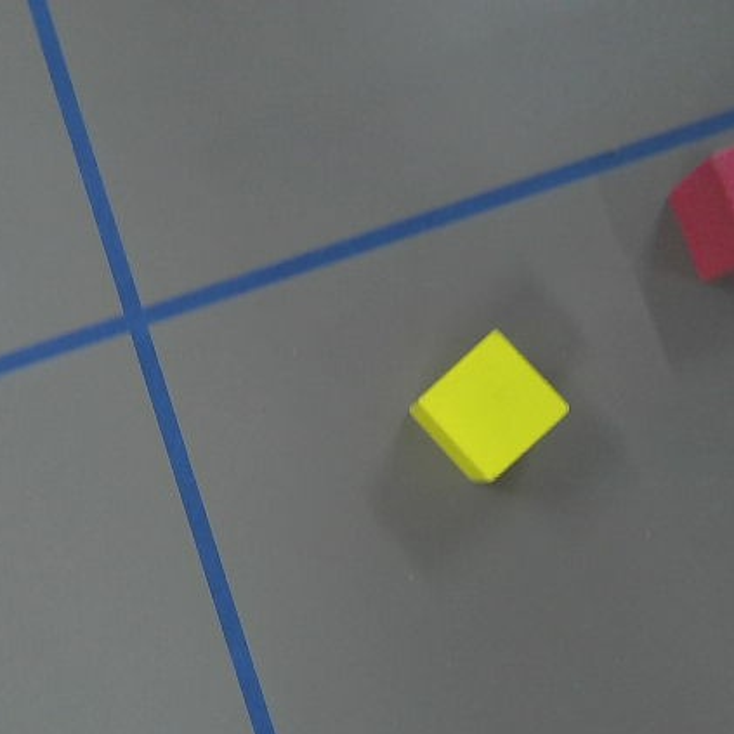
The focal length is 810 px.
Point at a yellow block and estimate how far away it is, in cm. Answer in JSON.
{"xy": [491, 408], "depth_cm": 36.9}
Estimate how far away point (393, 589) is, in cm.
41.5
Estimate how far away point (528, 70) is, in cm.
43.1
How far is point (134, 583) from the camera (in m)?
0.421
